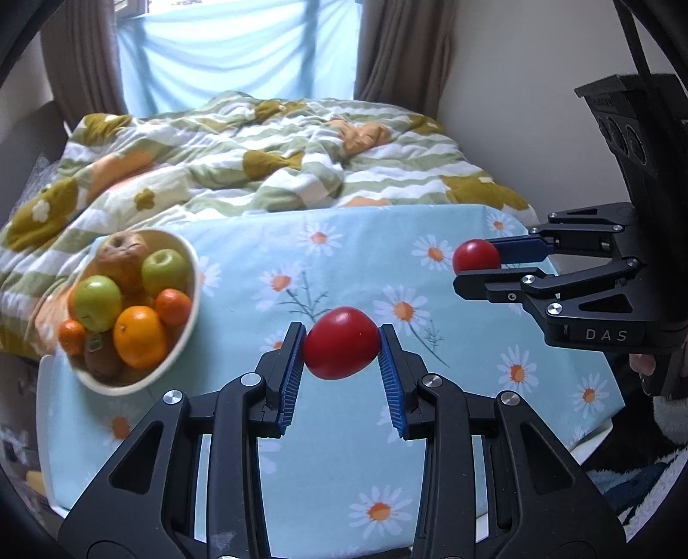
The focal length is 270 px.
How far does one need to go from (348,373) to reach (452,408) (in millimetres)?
53

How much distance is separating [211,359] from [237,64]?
1.425 meters

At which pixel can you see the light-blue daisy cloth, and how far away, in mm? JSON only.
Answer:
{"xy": [344, 464], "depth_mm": 171}

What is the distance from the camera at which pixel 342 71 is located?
1.179m

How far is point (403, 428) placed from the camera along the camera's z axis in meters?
0.066

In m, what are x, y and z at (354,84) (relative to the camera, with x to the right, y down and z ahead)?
(0.066, -0.952, 1.186)

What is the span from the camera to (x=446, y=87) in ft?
3.405

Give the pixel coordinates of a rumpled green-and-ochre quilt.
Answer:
(280, 150)

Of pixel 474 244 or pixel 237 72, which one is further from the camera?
pixel 237 72

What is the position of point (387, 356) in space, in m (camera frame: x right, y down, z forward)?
(0.017, 0.035, 0.095)

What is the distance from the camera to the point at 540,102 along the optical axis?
0.568 meters

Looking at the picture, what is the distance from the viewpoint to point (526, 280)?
111 mm

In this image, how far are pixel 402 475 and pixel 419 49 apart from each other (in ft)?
5.023

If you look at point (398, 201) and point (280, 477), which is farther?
point (398, 201)

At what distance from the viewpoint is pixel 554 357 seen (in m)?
0.237

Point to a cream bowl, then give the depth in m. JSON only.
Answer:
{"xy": [188, 320], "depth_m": 0.198}

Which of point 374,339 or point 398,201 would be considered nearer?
point 374,339

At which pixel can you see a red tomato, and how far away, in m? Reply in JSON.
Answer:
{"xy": [341, 349], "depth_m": 0.102}

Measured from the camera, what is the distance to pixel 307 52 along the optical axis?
3.441 feet

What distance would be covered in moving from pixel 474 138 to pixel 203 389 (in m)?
1.224

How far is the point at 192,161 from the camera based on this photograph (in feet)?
2.176
